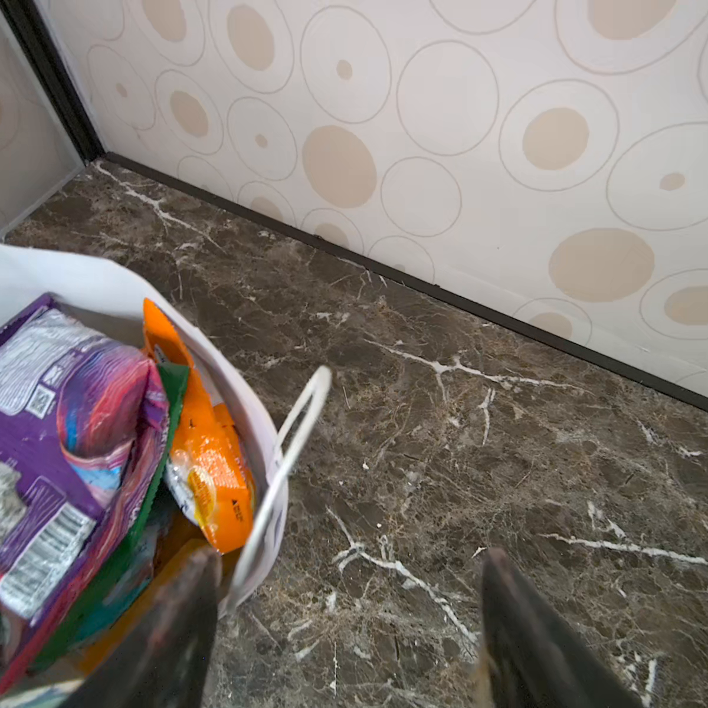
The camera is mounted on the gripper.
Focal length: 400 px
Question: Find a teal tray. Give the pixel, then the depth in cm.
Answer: Teal tray not visible

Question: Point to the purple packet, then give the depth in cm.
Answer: (28, 466), 17 cm

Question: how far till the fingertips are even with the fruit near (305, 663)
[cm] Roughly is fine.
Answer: Fruit not visible

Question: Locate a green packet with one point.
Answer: (132, 540)

